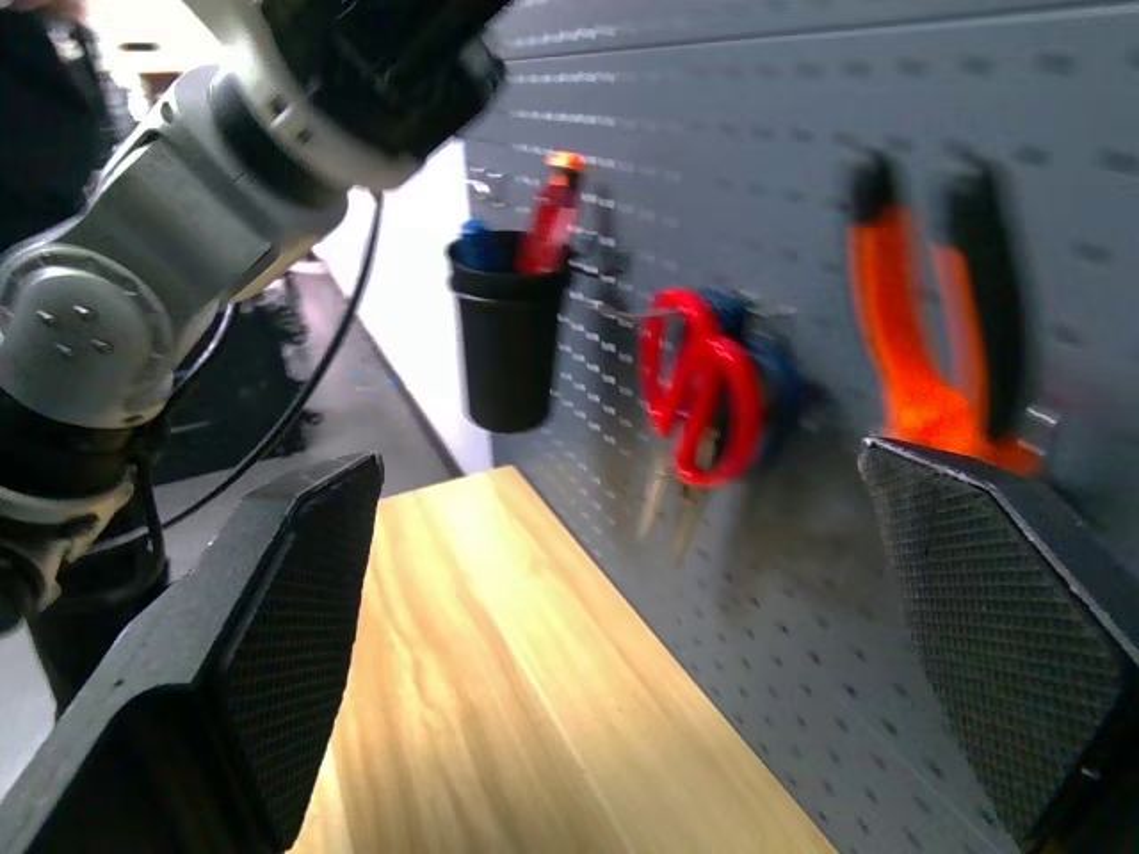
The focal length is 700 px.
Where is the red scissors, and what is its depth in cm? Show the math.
Location: (714, 390)
Endpoints: (678, 289), (726, 482)
Apparent size = √((726 - 678)² + (482 - 289)²) = 199 px
Actual size ≈ 8.8 cm
Depth = focal length · actual size / apparent size = 700 · 8.8 / 199 = 31.0 cm
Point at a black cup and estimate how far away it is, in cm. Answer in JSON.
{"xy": [508, 310], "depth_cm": 41.8}
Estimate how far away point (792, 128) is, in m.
0.28
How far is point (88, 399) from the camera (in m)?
0.23
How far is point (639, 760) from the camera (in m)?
0.43
